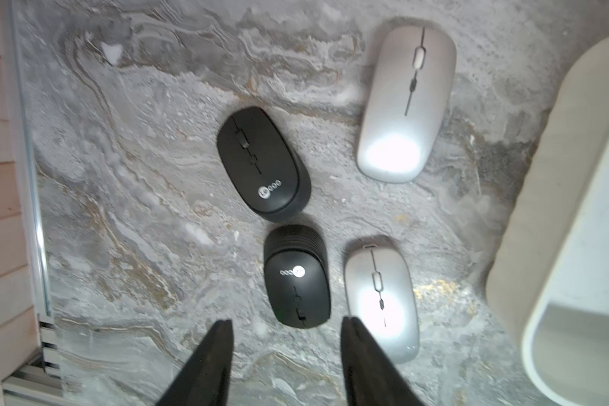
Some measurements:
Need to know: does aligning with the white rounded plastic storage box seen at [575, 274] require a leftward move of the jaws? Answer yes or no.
no

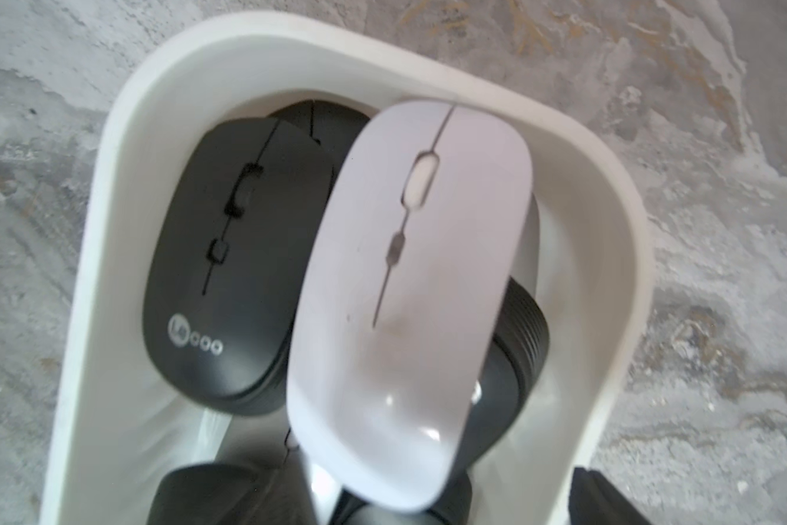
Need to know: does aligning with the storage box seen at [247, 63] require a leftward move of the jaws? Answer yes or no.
yes

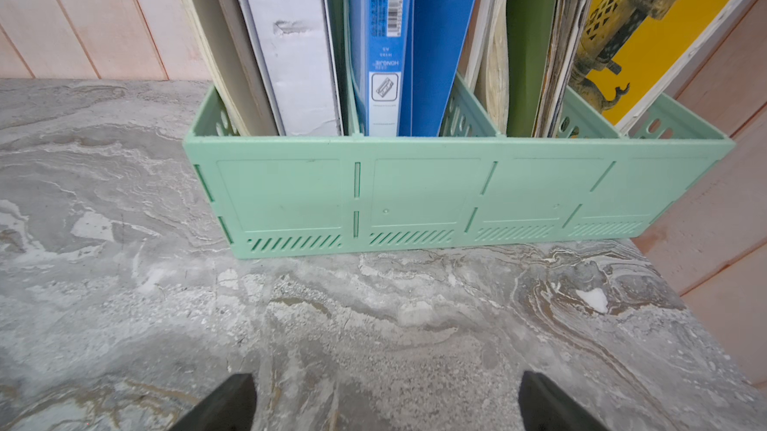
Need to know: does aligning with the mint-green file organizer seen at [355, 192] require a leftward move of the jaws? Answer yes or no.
yes

